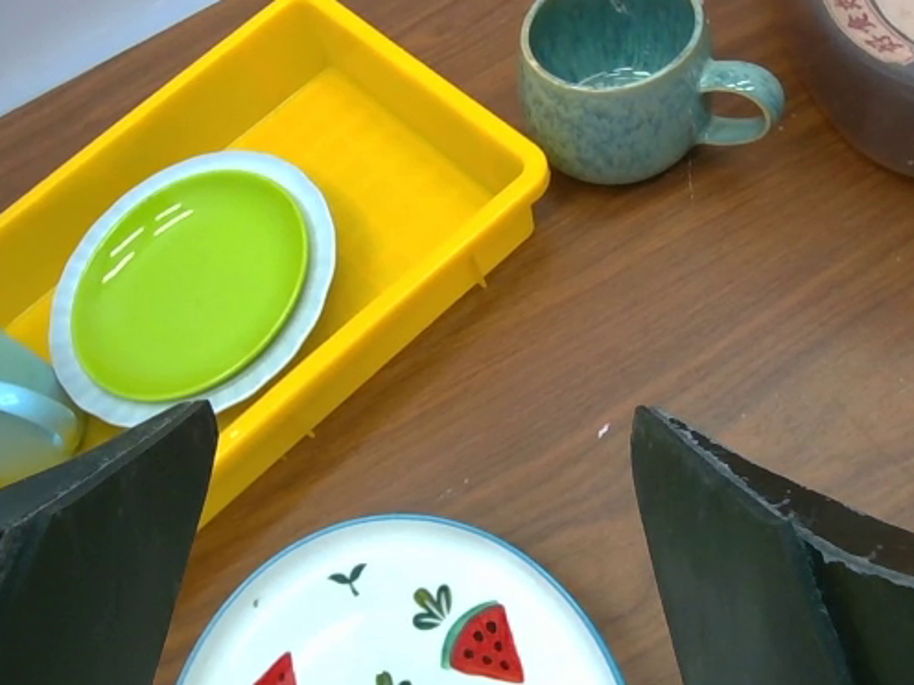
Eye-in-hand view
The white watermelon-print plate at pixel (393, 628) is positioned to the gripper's left.
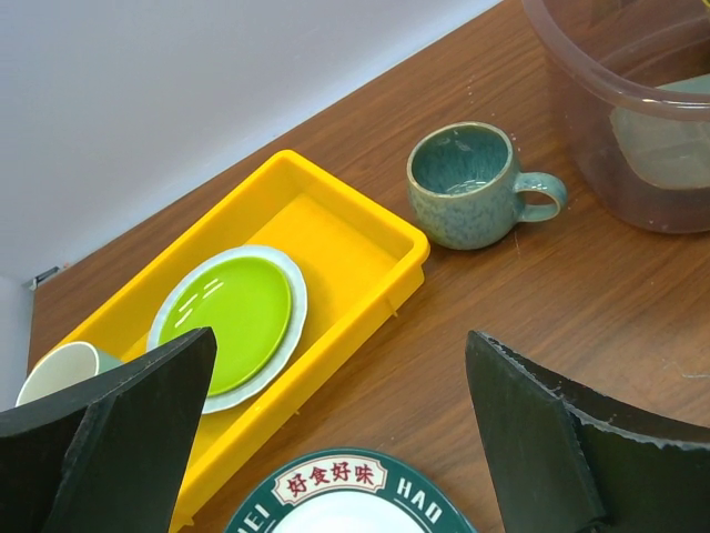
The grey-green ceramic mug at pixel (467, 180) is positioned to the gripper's right.
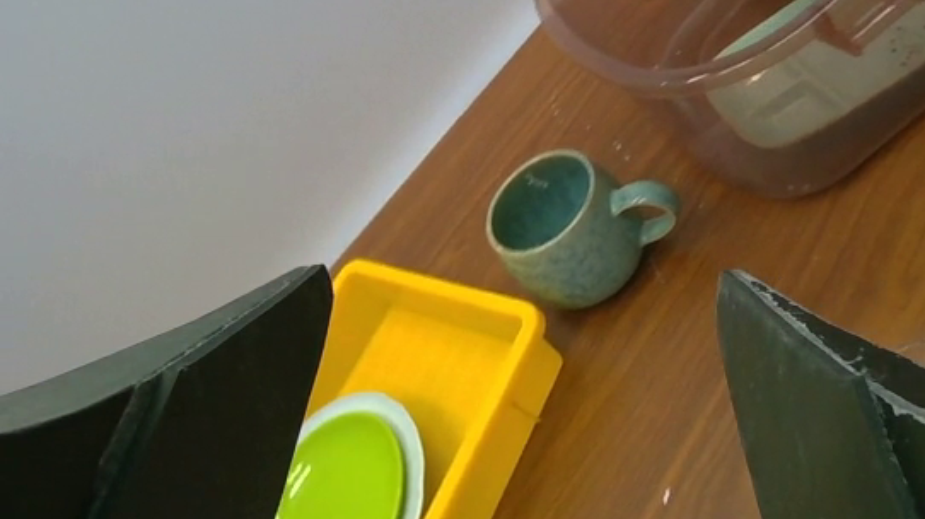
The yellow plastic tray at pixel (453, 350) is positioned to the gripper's left.
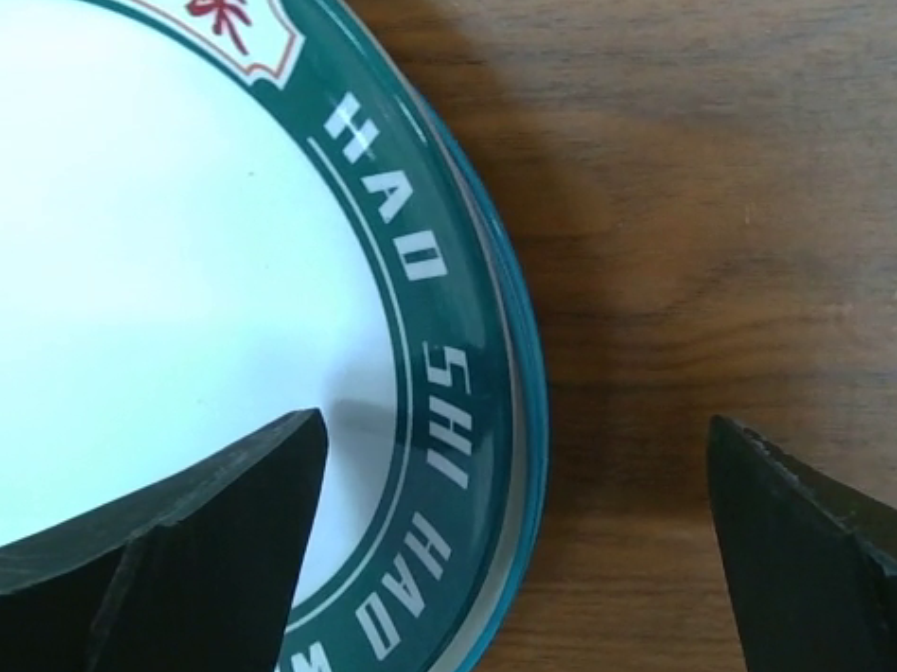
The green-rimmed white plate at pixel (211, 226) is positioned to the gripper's left.
